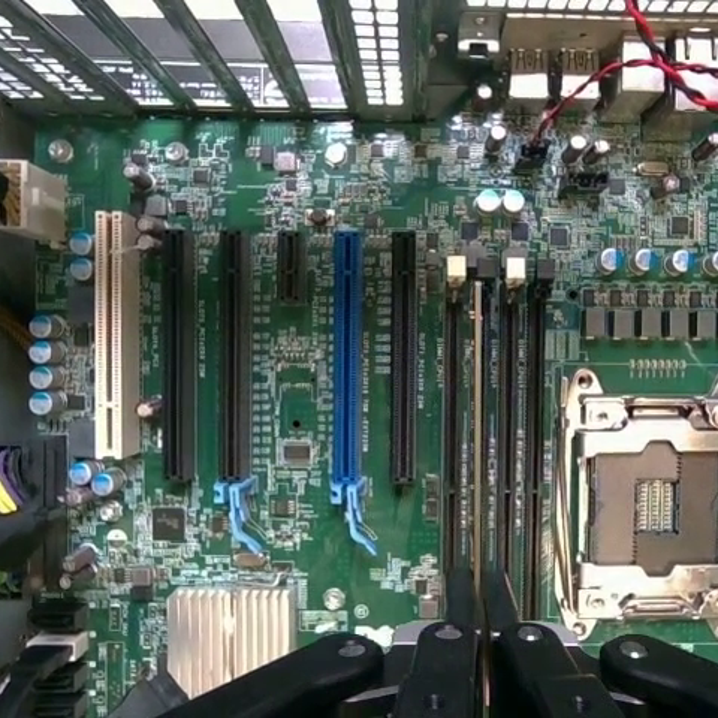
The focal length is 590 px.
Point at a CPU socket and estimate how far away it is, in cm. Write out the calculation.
Location: (654, 482)
Edge pixels: (653, 617), (655, 397)
Span in pixels = √((655 - 653)² + (617 - 397)²) = 220 px
True span ≈ 8.4 cm
Distance = focal length · true span / span in pixels = 590 · 8.4 / 220 = 22.5 cm
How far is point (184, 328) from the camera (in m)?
0.22
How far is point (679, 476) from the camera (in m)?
0.22
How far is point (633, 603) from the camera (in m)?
0.22
